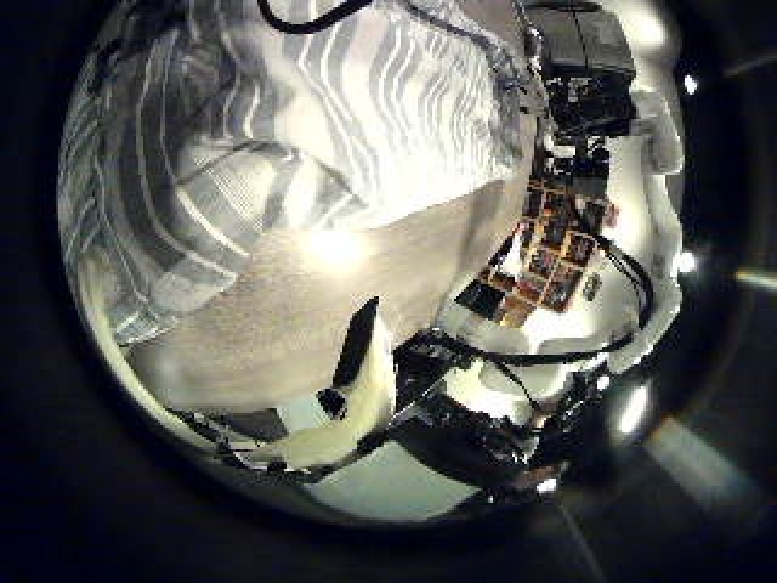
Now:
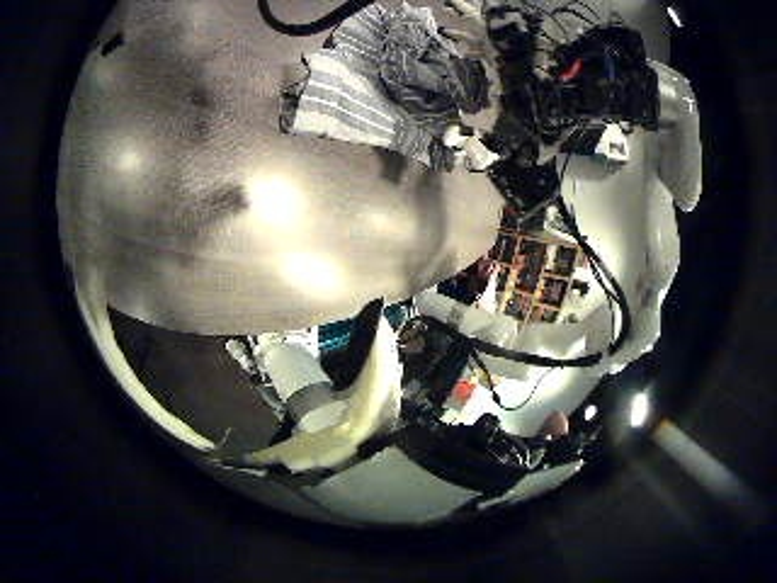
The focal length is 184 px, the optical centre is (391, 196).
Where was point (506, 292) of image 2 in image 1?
[530, 249]
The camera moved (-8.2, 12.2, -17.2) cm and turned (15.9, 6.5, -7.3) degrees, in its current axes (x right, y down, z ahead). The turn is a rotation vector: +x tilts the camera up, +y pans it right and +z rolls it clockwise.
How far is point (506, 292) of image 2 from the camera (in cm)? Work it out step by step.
Same point in image 1: (530, 249)
Lens distortion: too large to triangulate
Depth by eye ≈ 191.0 cm
